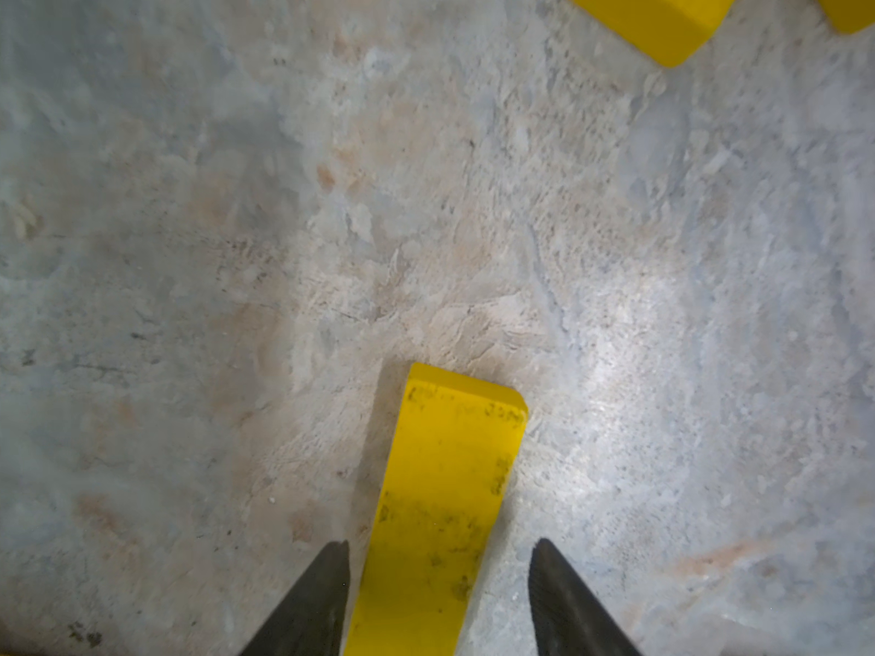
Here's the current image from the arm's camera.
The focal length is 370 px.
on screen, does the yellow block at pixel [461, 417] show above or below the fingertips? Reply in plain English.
In the image, the yellow block at pixel [461, 417] is above the fingertips.

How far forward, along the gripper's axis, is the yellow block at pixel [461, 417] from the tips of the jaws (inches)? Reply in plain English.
The fingertips would draw level with the yellow block at pixel [461, 417] after a forward move of 0.2in.

